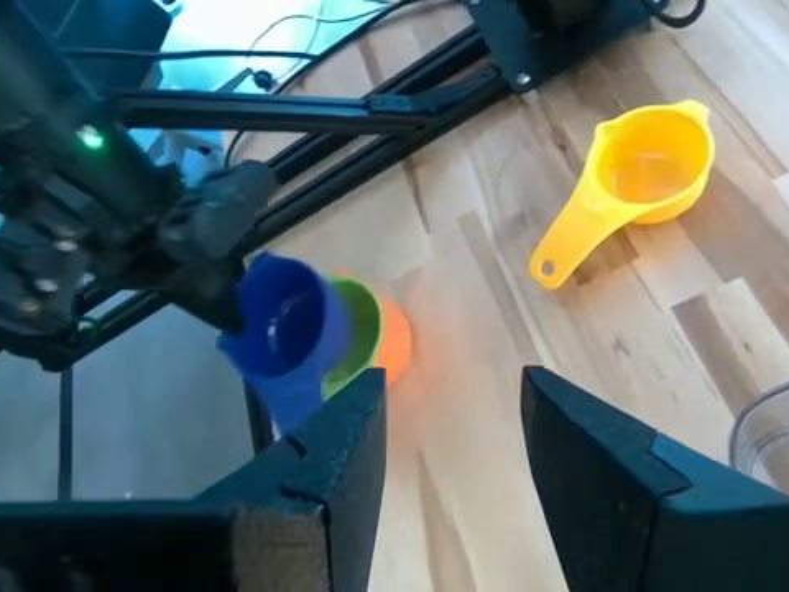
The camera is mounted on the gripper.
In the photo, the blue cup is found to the left of the gripper.
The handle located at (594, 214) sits twenty-six centimetres from the gripper's fingertips.
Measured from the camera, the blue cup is thirty-six centimetres away.
